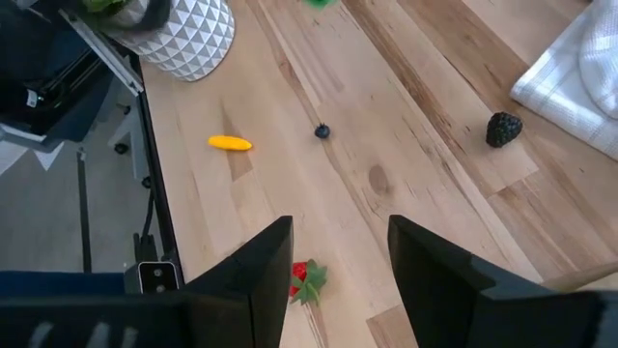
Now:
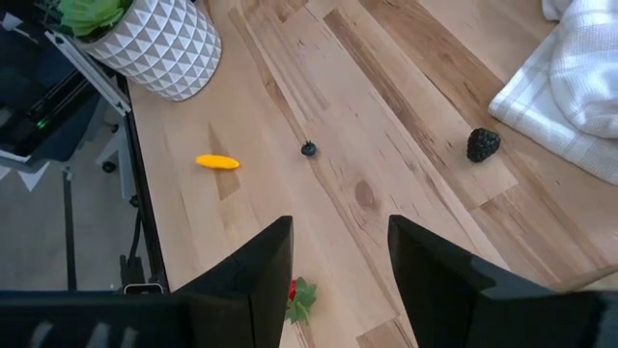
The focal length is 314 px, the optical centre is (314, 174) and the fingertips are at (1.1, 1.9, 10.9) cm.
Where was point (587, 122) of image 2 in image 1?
[616, 107]
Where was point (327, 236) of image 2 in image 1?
[339, 219]
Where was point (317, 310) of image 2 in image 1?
[327, 291]
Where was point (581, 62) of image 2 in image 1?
[615, 43]
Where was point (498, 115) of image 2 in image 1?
[521, 99]
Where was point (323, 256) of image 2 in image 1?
[335, 239]
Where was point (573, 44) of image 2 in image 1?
[606, 24]
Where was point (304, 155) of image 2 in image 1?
[318, 137]
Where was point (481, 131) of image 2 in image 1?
[502, 116]
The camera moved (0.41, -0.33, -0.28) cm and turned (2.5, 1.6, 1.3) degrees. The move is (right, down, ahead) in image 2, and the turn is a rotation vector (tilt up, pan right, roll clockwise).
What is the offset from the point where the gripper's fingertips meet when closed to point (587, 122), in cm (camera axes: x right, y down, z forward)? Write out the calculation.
Same point in image 1: (616, 107)
Lens distortion: small
With the camera's turn undone = (616, 107) rotated by (-2.5, -1.6, -1.3) degrees = (596, 116)
Shift in x = 596 - 587 = 9 px, too small to triangulate
Estimated depth ≈ 22.1 cm
Right of the camera ≈ 19.5 cm
Down from the camera ≈ -3.7 cm
Offset = (right, down, depth) - fingertips = (19.5, -3.7, 22.1) - (1.1, 1.9, 10.9) = (18.4, -5.6, 11.2) cm
Is that point where the fingertips would close? no
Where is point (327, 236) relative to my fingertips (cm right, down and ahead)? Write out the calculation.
Same point in image 1: (339, 219)
Lens distortion: small
With the camera's turn undone = (339, 219) rotated by (-2.5, -1.6, -1.3) degrees = (332, 232)
Shift in x = 332 - 327 = 5 px, too small to triangulate
Estimated depth ≈ 29.1 cm
Right of the camera = (x - centre x) * depth / focal length = (327 - 314) * 29.1 / 314 = 1.2 cm
Down from the camera = (y - centre y) * depth / focal length = (236 - 174) * 29.1 / 314 = 5.7 cm
Offset = (right, down, depth) - fingertips = (1.2, 5.7, 29.1) - (1.1, 1.9, 10.9) = (0.1, 3.8, 18.2) cm
Is that point where the fingertips would close? no
